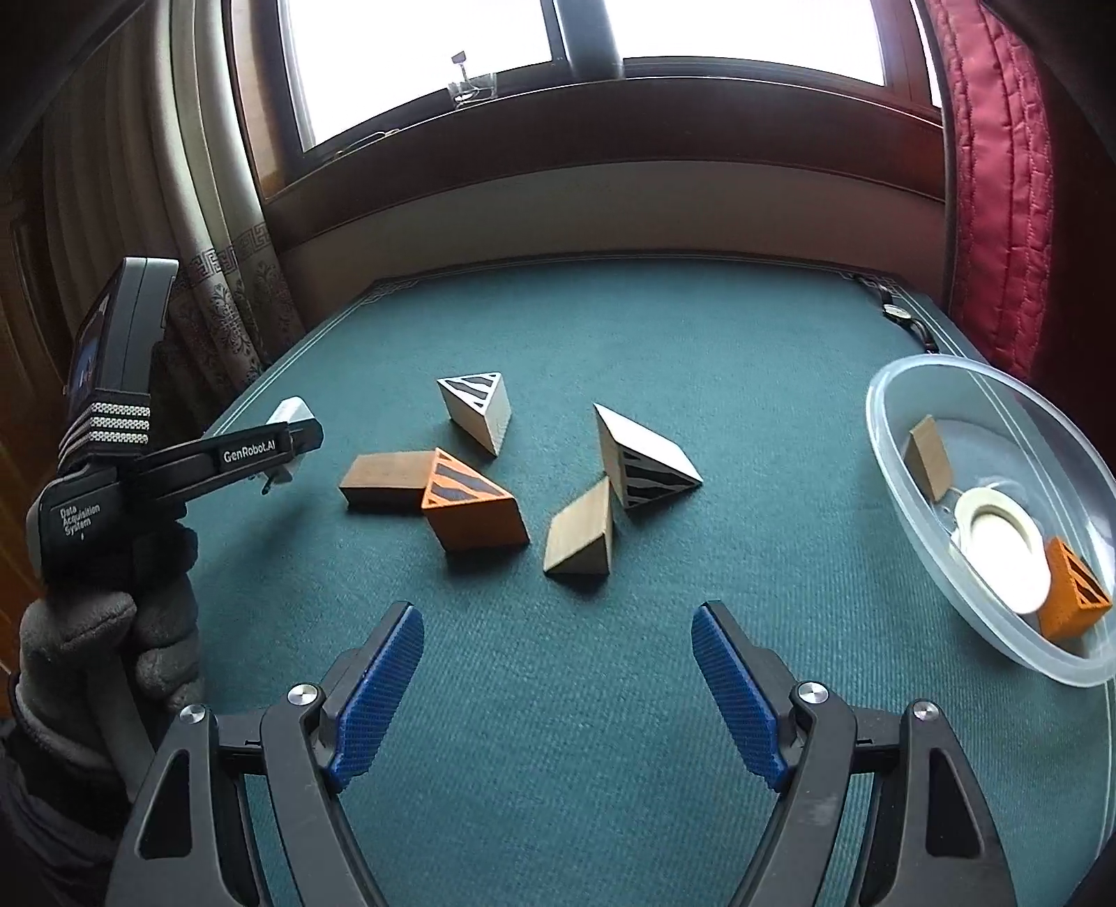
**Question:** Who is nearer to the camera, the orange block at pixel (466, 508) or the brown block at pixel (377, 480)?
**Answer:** orange block

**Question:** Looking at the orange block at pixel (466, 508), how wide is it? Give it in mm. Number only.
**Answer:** 46

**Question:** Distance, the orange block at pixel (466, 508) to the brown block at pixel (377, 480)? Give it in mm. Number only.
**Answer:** 77

